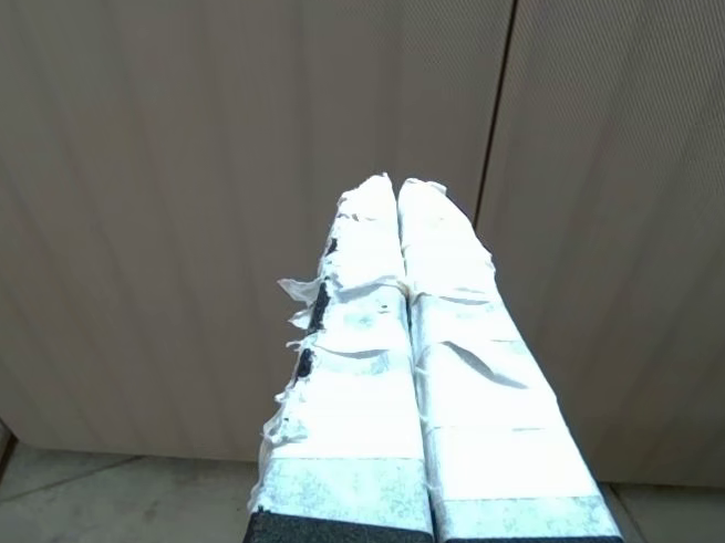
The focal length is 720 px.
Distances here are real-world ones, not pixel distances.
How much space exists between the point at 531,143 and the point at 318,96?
0.118 metres

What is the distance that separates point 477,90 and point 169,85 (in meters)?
0.159

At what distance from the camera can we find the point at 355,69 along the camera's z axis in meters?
0.358

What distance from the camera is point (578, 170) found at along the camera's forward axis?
406 mm

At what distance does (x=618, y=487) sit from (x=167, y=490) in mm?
482

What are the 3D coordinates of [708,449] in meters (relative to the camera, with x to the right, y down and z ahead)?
(0.316, 0.162, 0.674)

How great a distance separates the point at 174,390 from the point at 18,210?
0.239 meters

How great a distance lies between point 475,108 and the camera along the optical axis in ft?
1.231

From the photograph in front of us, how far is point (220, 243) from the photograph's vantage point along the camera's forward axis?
471 mm

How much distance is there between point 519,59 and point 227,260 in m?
0.236

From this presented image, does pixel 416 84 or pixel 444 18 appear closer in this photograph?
pixel 444 18

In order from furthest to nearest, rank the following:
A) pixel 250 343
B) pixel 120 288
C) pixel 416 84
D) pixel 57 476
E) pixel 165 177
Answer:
1. pixel 57 476
2. pixel 250 343
3. pixel 120 288
4. pixel 165 177
5. pixel 416 84

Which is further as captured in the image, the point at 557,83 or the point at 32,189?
the point at 32,189

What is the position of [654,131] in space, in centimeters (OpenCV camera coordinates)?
(15.3, -7.4, 38.1)

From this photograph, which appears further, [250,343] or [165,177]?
[250,343]

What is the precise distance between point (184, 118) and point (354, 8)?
0.117 metres

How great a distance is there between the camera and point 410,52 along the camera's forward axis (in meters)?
0.350

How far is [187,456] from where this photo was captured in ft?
2.453

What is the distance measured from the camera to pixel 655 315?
51.1cm

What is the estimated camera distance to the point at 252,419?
0.674 metres

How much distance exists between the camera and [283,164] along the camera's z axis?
412mm

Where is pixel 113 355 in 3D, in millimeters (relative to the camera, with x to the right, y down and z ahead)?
(-207, 70, 595)

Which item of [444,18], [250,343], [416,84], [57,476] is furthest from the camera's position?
[57,476]
